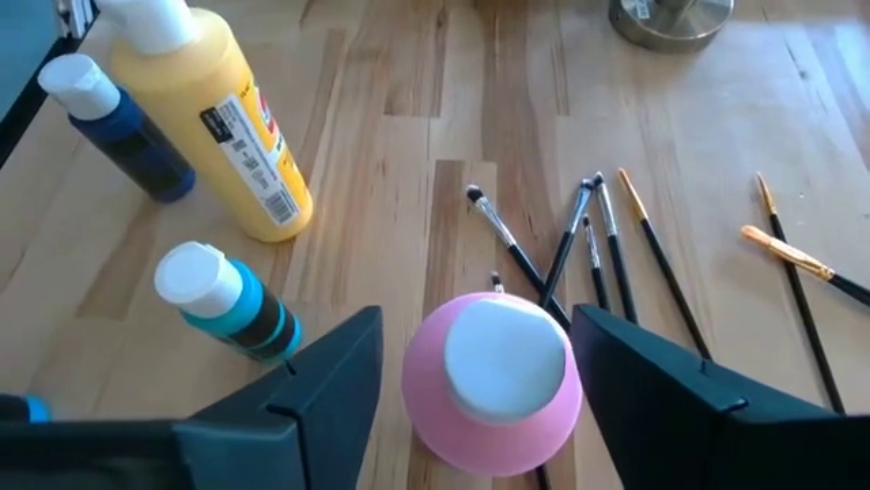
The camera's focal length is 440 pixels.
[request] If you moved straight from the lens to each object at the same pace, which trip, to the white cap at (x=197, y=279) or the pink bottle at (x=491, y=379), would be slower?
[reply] the white cap
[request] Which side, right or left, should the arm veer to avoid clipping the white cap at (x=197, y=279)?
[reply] right
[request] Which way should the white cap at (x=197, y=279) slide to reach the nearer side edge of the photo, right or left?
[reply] left
